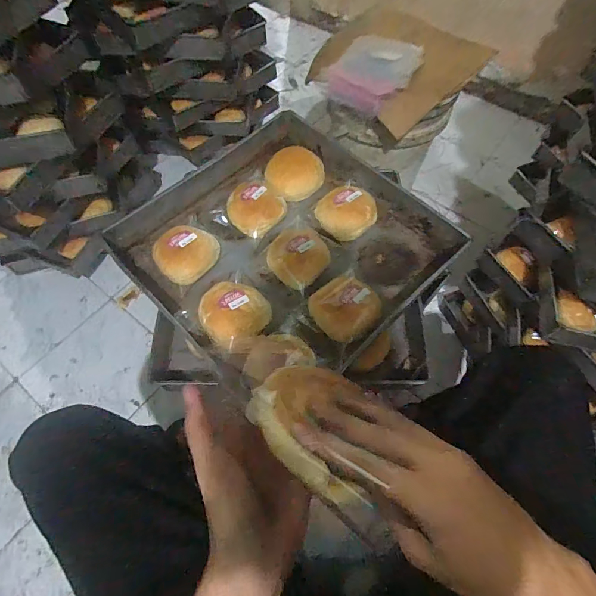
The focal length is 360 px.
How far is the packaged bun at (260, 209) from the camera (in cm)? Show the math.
Edges: (233, 190), (275, 225)
True span ~ 9.3 cm
Span in the image = sqrt((275 - 233)**2 + (225 - 190)**2) = 55 px
Distance = focal length * true span / span in the image = 360 * 9.3 / 55 = 60.9 cm
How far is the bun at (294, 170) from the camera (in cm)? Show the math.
Edges: (264, 173), (325, 173)
True span ~ 11.1 cm
Span in the image = 325 - 264 = 61 px
Distance = focal length * true span / span in the image = 360 * 11.1 / 61 = 65.5 cm
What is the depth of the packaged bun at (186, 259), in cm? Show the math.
Edges: (163, 275), (210, 233)
True span ~ 10.0 cm
Span in the image = sqrt((210 - 163)**2 + (275 - 233)**2) = 63 px
Distance = focal length * true span / span in the image = 360 * 10.0 / 63 = 57.1 cm
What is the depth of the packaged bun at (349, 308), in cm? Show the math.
Edges: (319, 328), (371, 289)
True span ~ 9.4 cm
Span in the image = sqrt((371 - 319)**2 + (328 - 289)**2) = 65 px
Distance = focal length * true span / span in the image = 360 * 9.4 / 65 = 52.1 cm
